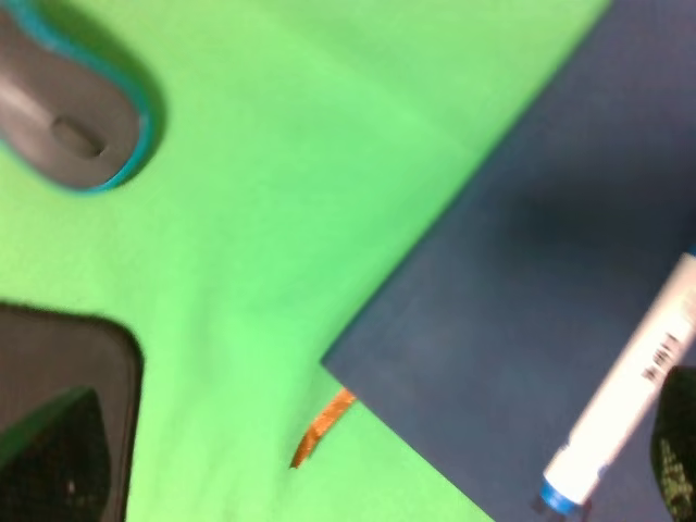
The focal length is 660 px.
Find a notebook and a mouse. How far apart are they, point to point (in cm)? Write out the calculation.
Notebook: pixel (482, 348), depth ~ 27.3 cm
Mouse: pixel (76, 119), depth ~ 26.3 cm
Offset across the image ~ 18.7 cm
Depth offset = 27.3 - 26.3 = 1.0 cm
Total distance = sqrt(offset across the image**2 + depth offset**2) = sqrt(18.7**2 + 1.0**2) = 18.7 cm
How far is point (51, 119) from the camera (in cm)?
26.2
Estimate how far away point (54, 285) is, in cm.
29.8
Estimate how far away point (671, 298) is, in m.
0.249
